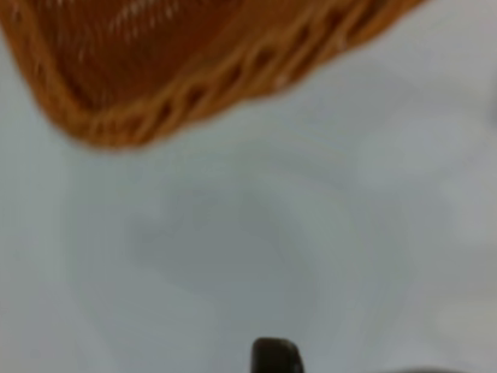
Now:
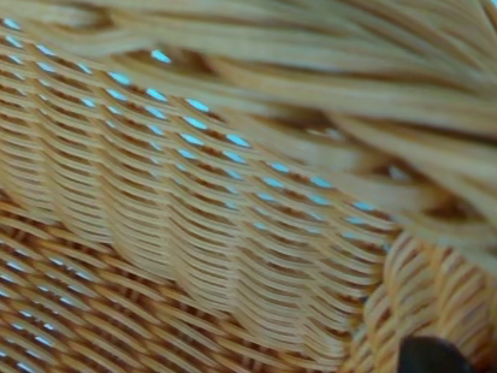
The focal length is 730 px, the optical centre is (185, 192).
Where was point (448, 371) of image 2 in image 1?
on the gripper
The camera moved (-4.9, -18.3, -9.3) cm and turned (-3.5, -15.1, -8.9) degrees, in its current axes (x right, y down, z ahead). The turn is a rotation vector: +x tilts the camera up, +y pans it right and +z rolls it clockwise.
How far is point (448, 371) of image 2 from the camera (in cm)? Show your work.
Same point in image 1: it moves with the camera, so can't triangulate
Estimated depth ≈ 10.9 cm
